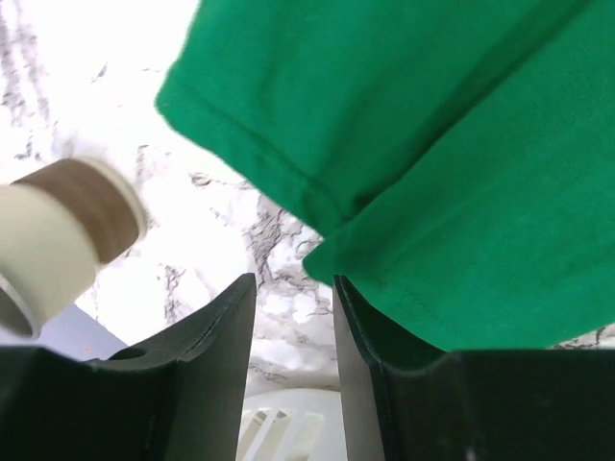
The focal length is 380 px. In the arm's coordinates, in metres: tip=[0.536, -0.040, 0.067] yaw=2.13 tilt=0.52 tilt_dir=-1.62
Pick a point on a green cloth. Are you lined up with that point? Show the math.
Green cloth: pixel (436, 133)
Going straight down, the gripper lands at: (313, 257)
Gap right in the image: about 0.040 m
Gap up in the image: about 0.055 m
Image right, in the arm's axes = (cos(yaw), sin(yaw)) = (cos(2.13), sin(2.13)) = (-0.531, 0.848)
Image up, in the arm's axes = (-sin(yaw), cos(yaw)) = (-0.848, -0.531)
Move = gap right * image right + gap up * image up = 0.040 * (-0.531, 0.848) + 0.055 * (-0.848, -0.531) = (-0.068, 0.005) m
New position = tip + move = (0.536, -0.040) + (-0.068, 0.005) = (0.468, -0.035) m
Length of the move = sqrt((-0.068)^2 + 0.005^2) = 0.068 m
Lined up (within 0.02 m)? 0.068 >= 0.02, so no
